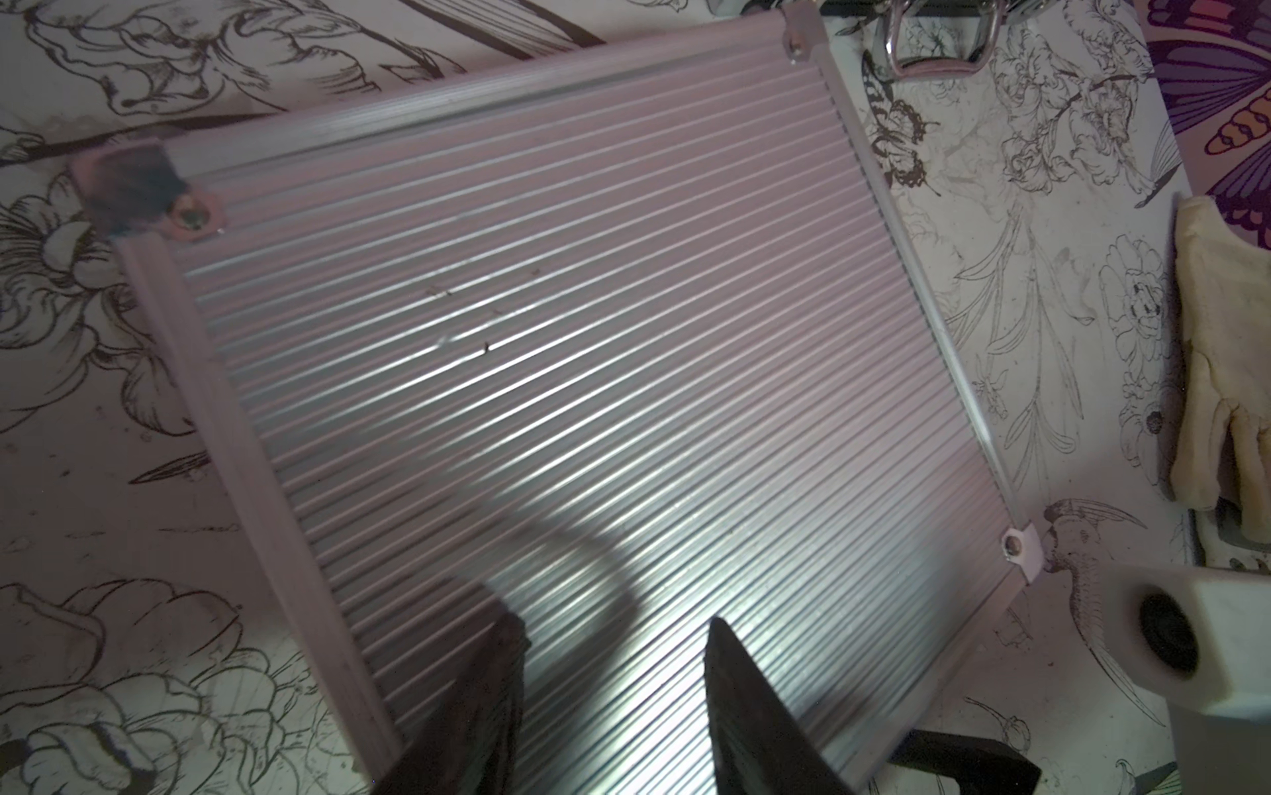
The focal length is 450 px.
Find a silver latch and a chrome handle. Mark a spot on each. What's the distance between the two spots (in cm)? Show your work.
Silver latch: pixel (1021, 544), depth ~ 16.0 cm
Chrome handle: pixel (920, 67), depth ~ 25.4 cm
Difference in the image plane ~ 22.6 cm
Depth difference = 25.4 - 16.0 = 9.4 cm
Total distance = sqrt(difference in the image plane**2 + depth difference**2) = sqrt(22.6**2 + 9.4**2) = 24.5 cm
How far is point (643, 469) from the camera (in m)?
0.111
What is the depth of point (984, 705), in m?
0.227
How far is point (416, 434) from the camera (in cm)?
9.3
